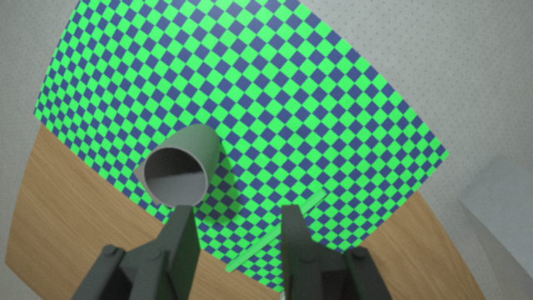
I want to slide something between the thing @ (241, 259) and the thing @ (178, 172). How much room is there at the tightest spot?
6 in
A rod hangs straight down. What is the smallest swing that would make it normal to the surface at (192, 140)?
89 deg
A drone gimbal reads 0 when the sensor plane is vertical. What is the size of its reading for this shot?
69 deg
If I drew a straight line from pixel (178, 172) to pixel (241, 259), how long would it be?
8 in
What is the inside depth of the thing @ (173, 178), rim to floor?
4 in
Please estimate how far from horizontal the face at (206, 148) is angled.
88 deg
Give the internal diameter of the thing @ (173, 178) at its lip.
3 in
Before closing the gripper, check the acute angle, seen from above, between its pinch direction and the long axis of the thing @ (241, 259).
46 deg
